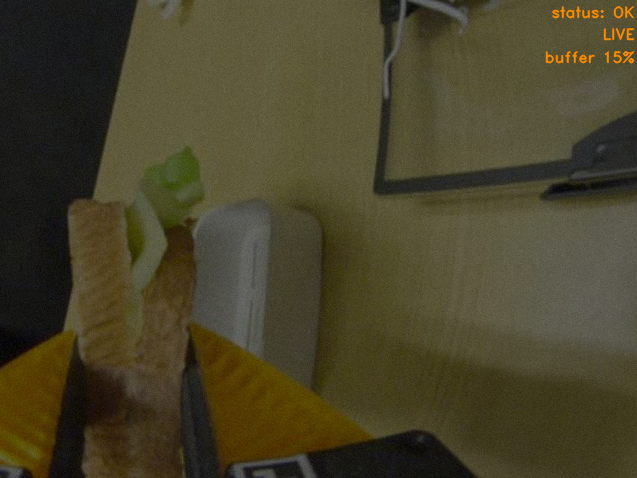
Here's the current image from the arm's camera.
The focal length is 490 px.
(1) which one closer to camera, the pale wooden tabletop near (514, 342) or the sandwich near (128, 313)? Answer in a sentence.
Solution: I'd say the sandwich.
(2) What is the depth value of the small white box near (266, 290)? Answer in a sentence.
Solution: I'd estimate 23.0 cm.
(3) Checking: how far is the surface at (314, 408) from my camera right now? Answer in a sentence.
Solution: Its depth is about 10.7 cm.
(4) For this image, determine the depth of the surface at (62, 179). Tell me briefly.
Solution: 76.9 cm or so.
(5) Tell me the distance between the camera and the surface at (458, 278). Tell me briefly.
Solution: Somewhere near 23.1 cm.
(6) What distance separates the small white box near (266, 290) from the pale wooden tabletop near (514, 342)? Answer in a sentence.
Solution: I'd say 12.5 cm.
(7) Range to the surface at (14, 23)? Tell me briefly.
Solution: 61.9 cm, roughly.
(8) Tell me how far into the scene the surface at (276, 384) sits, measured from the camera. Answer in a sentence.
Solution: Its depth is about 11.8 cm.
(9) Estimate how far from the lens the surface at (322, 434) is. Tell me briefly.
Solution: 9.7 cm or so.
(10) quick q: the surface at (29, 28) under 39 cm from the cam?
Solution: nope
